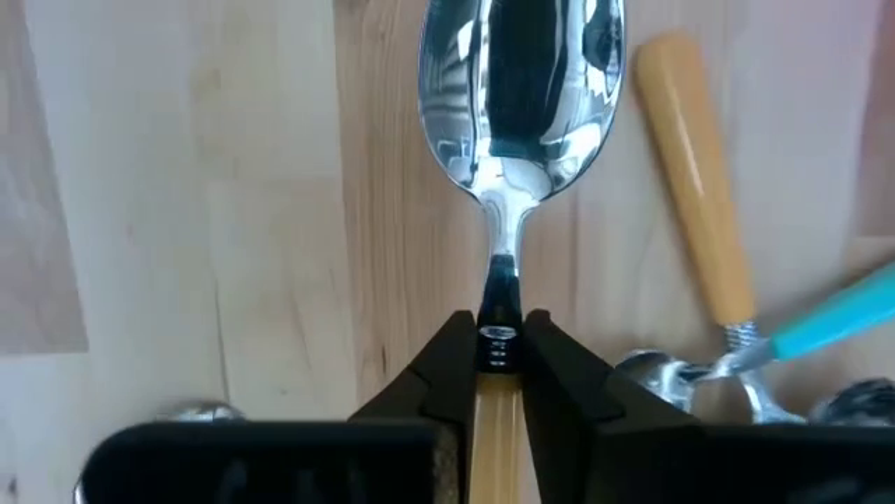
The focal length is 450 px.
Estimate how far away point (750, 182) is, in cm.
15.7
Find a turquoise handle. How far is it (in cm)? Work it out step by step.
Location: (859, 308)
Edge pixels: (829, 299), (849, 336)
Size in pixels = √((849 − 829)² + (336 − 299)²) = 42 px
Real size ≈ 1.4 cm
Distance = focal length × real size ÷ size in pixels = 450 × 1.4 ÷ 42 = 15.0 cm
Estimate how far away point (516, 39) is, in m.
0.100
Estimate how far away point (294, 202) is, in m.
0.145
